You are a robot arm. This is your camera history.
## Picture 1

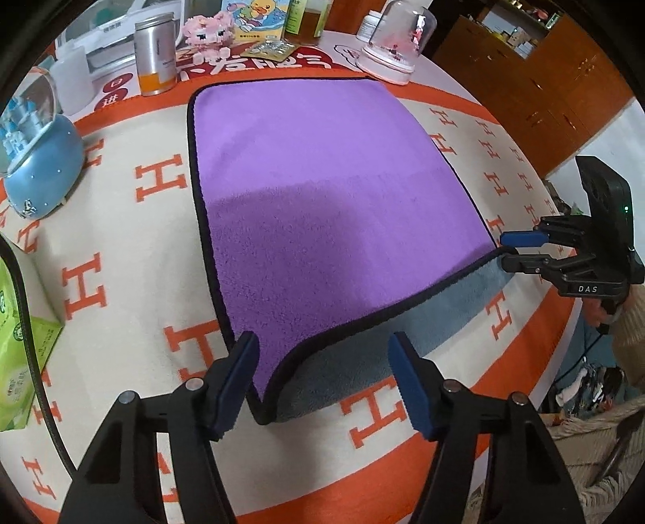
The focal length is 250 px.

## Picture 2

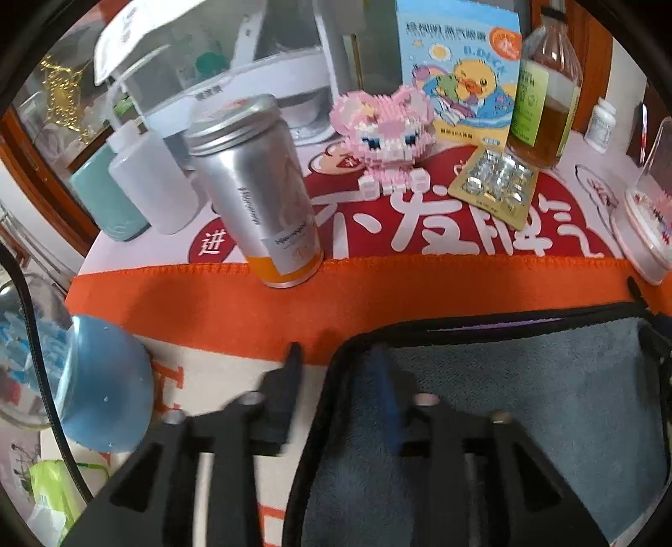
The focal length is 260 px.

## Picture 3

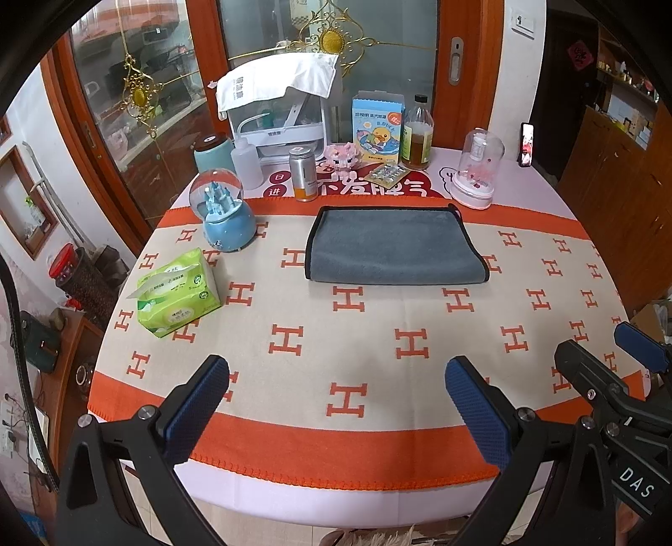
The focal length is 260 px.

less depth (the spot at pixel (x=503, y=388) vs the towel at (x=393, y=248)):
the spot at pixel (x=503, y=388)
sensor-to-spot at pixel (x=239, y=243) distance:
17.7 inches
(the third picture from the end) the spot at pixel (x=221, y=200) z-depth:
6.7 inches
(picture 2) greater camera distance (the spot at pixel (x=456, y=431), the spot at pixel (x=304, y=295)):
the spot at pixel (x=304, y=295)
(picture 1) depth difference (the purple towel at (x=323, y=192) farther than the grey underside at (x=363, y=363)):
2.1 inches
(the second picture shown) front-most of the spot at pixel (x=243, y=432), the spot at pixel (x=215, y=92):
the spot at pixel (x=243, y=432)
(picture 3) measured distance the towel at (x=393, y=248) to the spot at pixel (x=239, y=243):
10.8 inches
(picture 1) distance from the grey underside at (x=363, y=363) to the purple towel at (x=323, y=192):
5.3 inches
